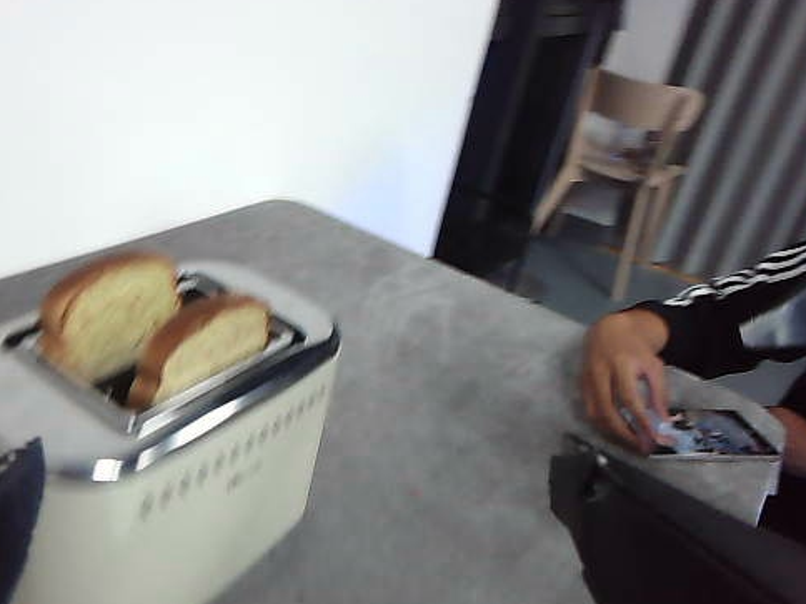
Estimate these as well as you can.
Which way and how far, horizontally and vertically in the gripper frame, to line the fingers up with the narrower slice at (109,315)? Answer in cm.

left by 12.2, down by 9.8

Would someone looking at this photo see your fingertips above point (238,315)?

no

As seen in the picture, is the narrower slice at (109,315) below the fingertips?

no

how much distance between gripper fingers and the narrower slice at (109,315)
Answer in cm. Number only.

36.6

